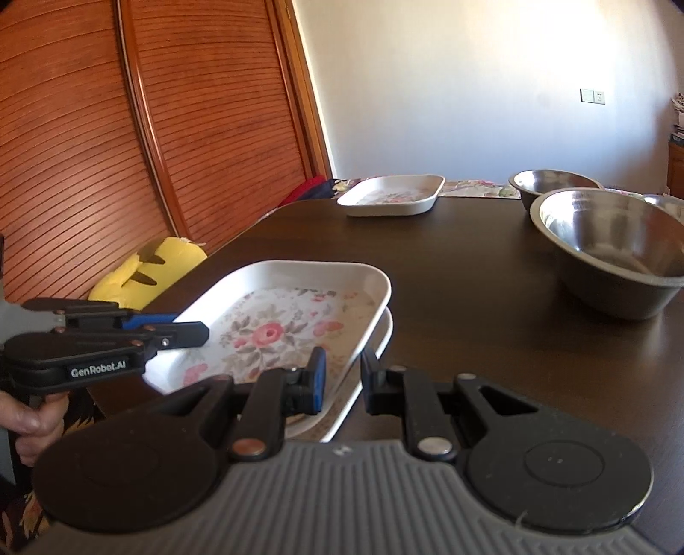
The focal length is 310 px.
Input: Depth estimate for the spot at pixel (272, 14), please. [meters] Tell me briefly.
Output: Approximately 0.959 m.
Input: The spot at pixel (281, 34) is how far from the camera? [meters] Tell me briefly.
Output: 1.030 m.
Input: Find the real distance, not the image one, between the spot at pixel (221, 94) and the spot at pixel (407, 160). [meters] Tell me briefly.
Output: roughly 1.479 m
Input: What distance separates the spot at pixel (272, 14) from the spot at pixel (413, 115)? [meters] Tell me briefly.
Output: Looks like 1.194 m.
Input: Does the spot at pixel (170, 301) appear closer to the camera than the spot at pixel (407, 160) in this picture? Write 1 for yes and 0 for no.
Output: 1
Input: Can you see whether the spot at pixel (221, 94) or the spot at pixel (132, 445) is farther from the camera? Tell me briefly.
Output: The spot at pixel (221, 94) is further.
